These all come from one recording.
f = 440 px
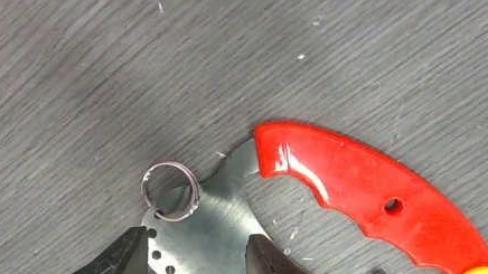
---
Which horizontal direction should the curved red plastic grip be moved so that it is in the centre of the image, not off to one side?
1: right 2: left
2: left
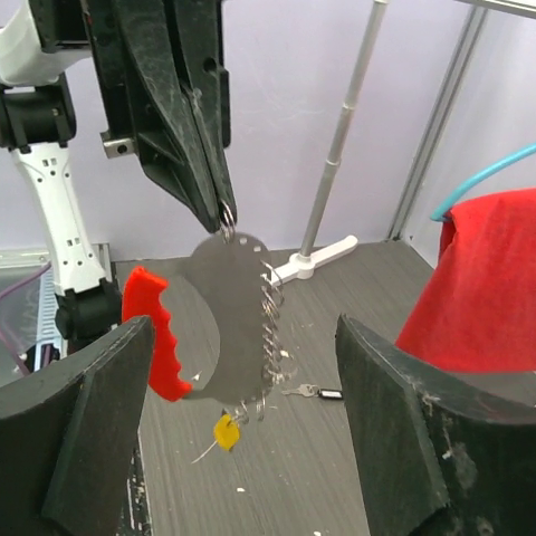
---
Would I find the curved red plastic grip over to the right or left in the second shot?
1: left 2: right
1: left
